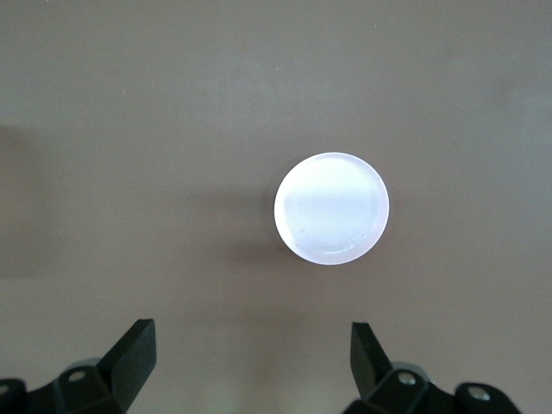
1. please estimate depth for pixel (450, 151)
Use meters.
0.538 meters.
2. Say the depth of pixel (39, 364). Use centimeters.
60.6 centimeters.
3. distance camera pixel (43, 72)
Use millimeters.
510 millimeters.
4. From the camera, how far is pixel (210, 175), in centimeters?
54.3 centimeters.
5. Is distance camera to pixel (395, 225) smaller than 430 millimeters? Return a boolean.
False
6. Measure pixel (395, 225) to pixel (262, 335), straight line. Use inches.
11.9 inches.
